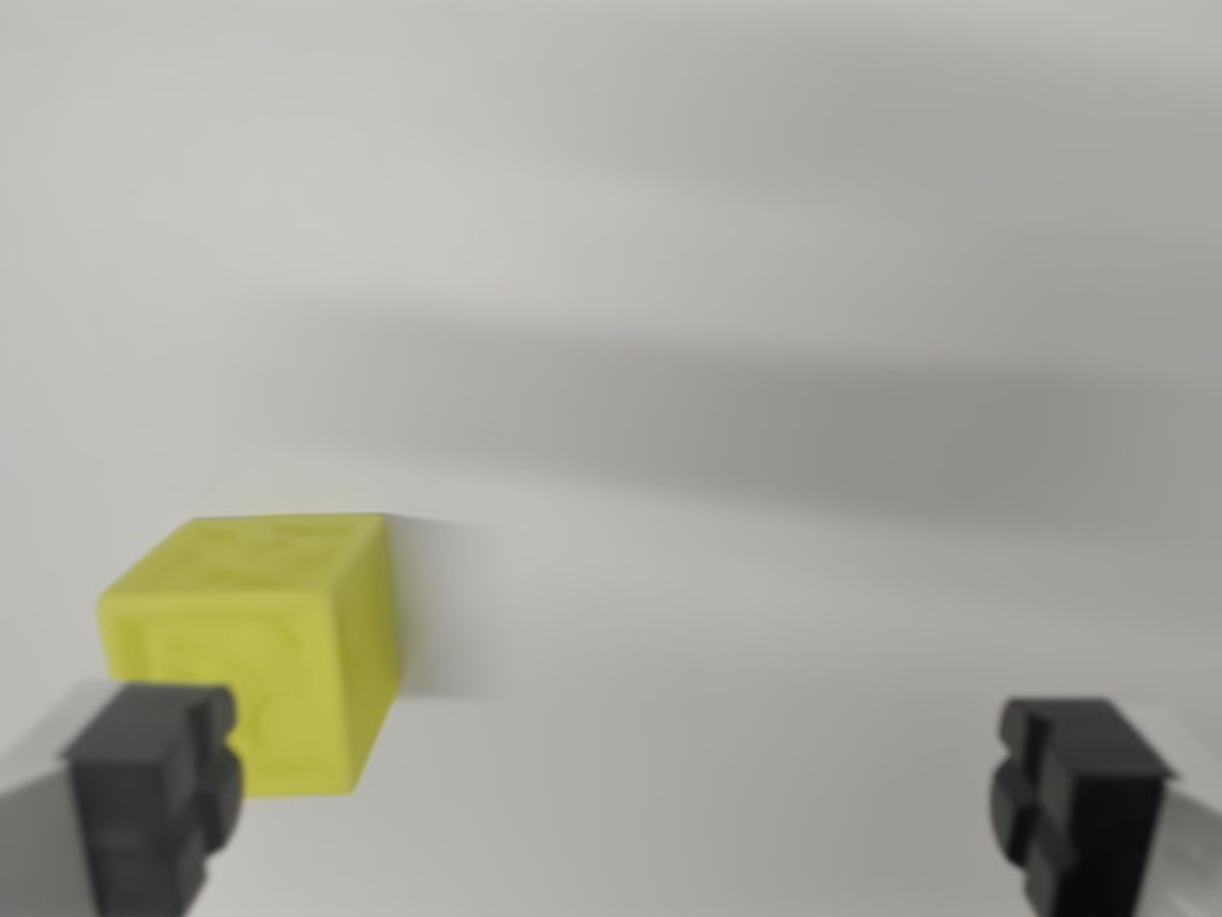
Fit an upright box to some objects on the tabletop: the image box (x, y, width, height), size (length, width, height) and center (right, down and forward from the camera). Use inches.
1. yellow cube: [99, 514, 300, 281]; [2.1, 2.1, 2.0]; [-3.4, 1.8, 9.8] in

